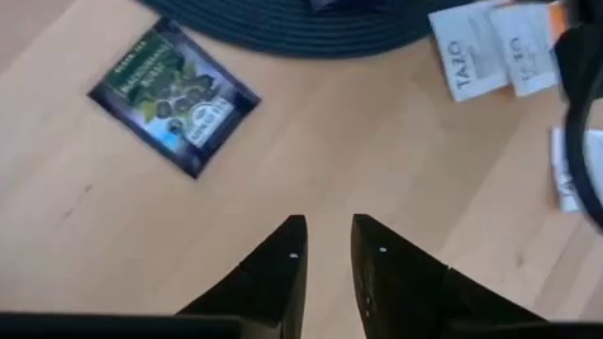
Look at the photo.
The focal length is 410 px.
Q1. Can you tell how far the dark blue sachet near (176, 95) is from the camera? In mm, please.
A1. Around 235 mm

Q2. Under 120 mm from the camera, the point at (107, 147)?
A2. No

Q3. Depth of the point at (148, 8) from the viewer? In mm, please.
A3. Around 232 mm

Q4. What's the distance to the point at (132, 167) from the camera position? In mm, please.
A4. Around 228 mm

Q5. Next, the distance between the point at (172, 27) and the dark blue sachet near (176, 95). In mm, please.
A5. Around 41 mm

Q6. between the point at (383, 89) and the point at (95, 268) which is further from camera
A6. The point at (383, 89)

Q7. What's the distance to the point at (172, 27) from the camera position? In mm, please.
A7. Around 237 mm

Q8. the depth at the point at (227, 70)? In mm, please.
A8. Around 248 mm

